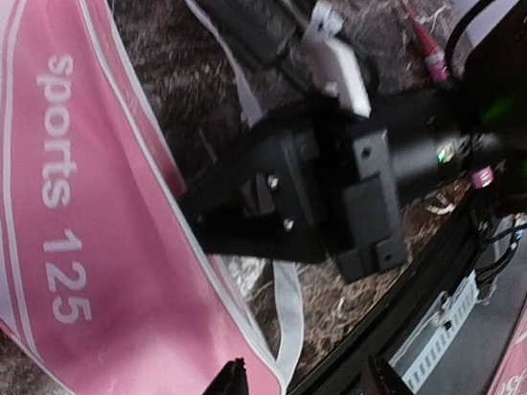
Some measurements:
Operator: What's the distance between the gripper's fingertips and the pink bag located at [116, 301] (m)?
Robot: ~0.094 m.
